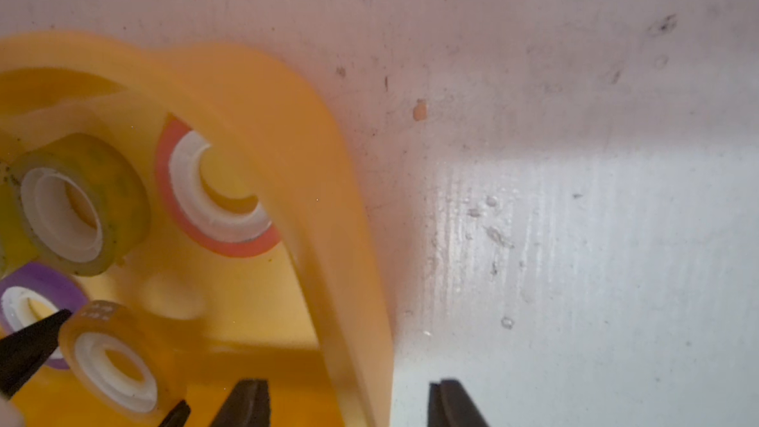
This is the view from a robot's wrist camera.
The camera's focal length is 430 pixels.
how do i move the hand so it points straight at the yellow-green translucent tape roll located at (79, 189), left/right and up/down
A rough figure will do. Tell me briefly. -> 0.10 meters left and 0.01 meters up, then it's aligned.
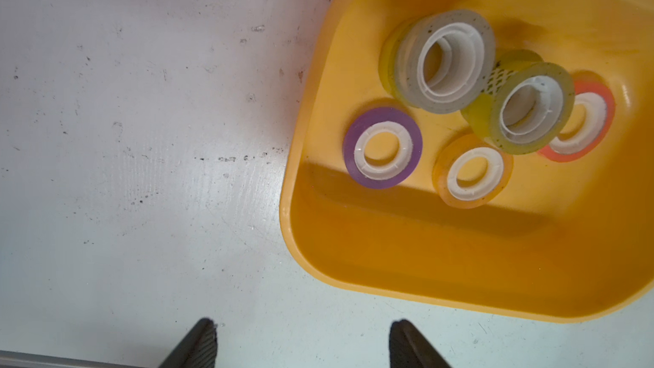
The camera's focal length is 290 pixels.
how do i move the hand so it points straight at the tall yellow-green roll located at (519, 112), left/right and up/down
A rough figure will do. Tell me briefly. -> 0.13 meters right and 0.04 meters up, then it's aligned.
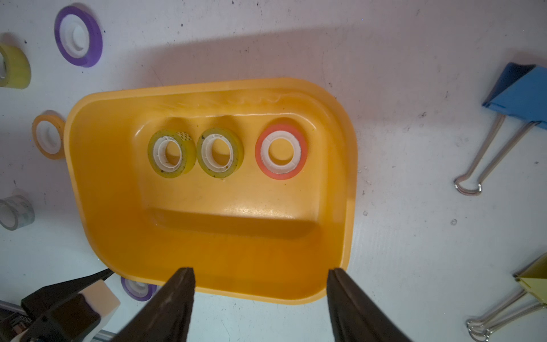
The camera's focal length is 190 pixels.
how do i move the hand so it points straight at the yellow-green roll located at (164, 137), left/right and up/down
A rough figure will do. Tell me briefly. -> 0.11 meters left and 0.03 meters up, then it's aligned.
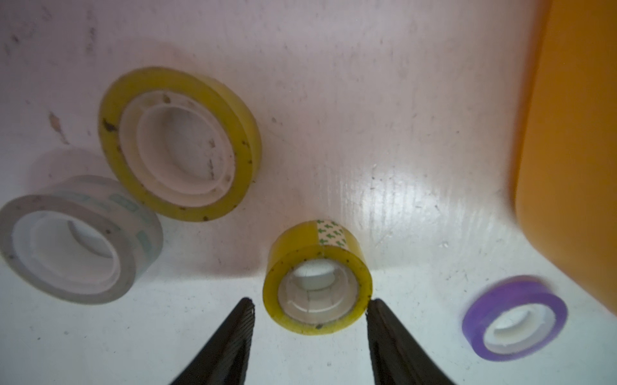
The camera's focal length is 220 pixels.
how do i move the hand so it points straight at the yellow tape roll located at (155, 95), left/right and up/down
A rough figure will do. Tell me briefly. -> 0.05 meters left and 0.08 meters up, then it's aligned.
